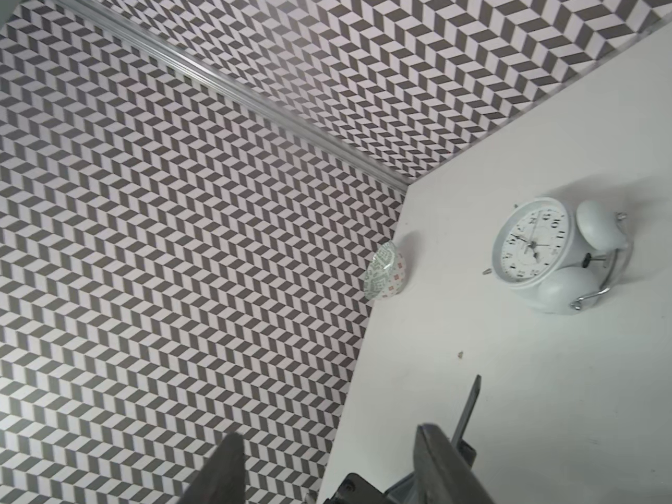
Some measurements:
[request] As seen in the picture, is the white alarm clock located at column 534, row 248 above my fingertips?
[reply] yes
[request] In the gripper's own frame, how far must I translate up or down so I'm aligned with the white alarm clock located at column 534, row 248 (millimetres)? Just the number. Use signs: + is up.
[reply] -76
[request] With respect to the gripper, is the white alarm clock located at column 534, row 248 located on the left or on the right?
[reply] right
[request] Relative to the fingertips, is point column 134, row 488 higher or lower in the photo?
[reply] lower
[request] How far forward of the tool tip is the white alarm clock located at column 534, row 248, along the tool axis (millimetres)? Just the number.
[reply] 262
